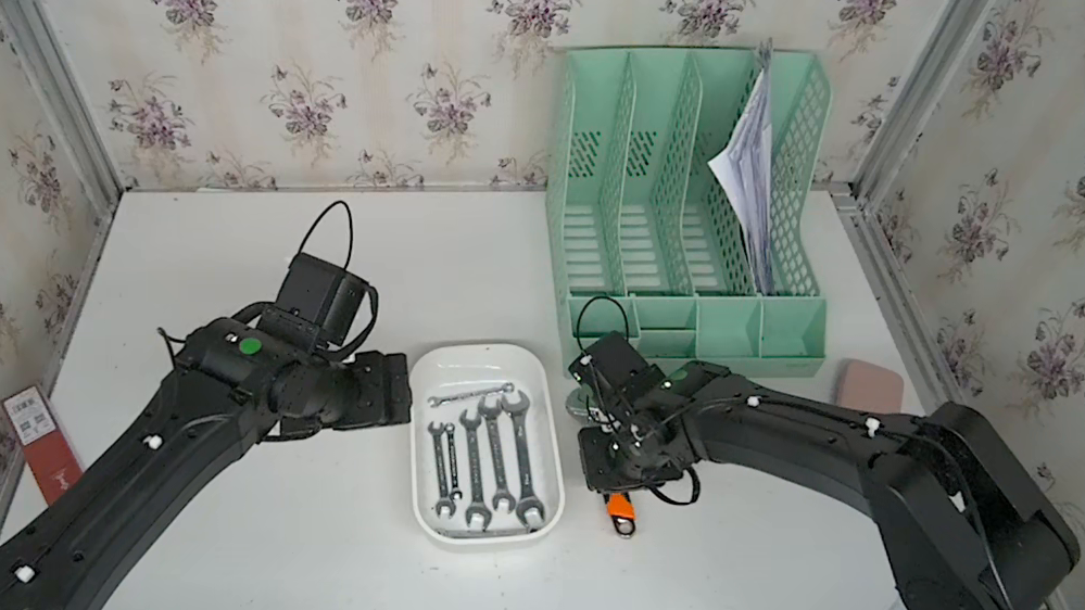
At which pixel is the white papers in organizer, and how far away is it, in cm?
(744, 157), 88.5 cm
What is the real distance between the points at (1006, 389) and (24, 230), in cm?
127.8
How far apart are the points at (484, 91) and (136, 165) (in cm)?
55.3
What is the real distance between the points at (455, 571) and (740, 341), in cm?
46.1
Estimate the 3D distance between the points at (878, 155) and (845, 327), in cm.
31.2
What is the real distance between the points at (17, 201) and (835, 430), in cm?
98.3
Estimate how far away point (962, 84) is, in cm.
106.6
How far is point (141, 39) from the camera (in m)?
1.069
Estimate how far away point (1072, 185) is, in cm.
88.6
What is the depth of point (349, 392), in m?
0.688
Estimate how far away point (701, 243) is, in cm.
117.1
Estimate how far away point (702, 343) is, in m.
0.992
